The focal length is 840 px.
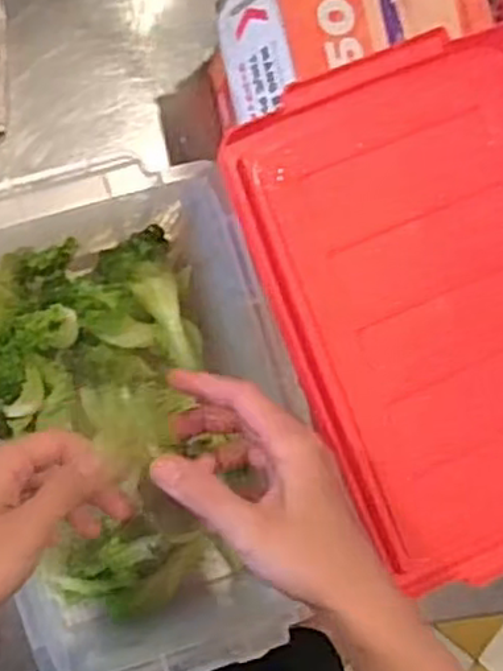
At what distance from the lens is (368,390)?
0.537 m

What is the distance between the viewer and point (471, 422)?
22.14 inches

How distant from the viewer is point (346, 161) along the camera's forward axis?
0.536 meters

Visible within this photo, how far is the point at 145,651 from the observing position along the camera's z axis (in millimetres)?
524

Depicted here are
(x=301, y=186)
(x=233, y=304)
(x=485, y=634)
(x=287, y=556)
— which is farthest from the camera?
(x=485, y=634)

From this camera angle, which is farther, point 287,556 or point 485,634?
point 485,634

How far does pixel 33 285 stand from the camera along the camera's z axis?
0.598 m

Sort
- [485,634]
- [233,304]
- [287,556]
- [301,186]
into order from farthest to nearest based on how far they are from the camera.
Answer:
[485,634]
[233,304]
[301,186]
[287,556]

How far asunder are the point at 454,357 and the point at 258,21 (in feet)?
0.808

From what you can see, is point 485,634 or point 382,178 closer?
point 382,178

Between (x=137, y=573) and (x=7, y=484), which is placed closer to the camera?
(x=7, y=484)

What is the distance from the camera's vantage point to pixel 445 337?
56.2 cm

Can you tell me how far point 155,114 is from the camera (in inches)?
26.96

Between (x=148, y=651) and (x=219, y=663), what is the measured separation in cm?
4.7

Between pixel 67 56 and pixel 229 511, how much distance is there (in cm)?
42.7

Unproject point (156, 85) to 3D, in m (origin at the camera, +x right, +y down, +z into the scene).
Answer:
(-0.078, -0.199, 0.692)

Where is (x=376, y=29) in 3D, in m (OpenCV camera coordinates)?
(0.076, -0.191, 0.571)

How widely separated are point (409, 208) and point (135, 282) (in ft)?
0.623

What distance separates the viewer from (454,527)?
1.784 ft

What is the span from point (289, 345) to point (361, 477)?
93 millimetres

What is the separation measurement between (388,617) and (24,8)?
534 mm

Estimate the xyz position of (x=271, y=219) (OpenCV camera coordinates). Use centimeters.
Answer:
(1.0, -6.8, 52.0)

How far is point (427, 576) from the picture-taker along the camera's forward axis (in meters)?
0.528
